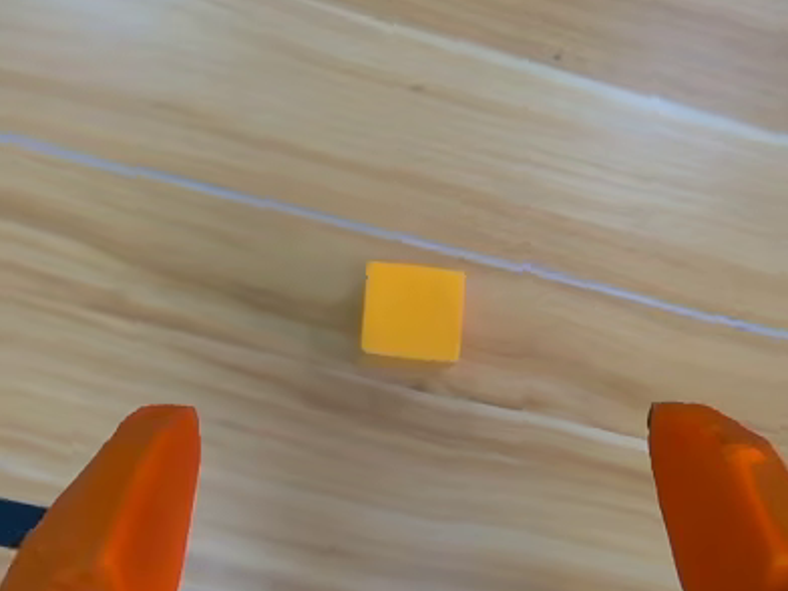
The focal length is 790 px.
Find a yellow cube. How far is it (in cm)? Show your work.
Position in the image: (415, 302)
Opposite edges: (365, 308), (461, 316)
Apparent size = sqrt((461 - 365)^2 + (316 - 308)^2) = 96 px
Actual size: about 4.0 cm
Depth = focal length * actual size / apparent size = 790 * 4.0 / 96 = 32.9 cm
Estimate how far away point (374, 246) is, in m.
0.364
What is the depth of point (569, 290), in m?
0.374
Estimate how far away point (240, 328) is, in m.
0.354
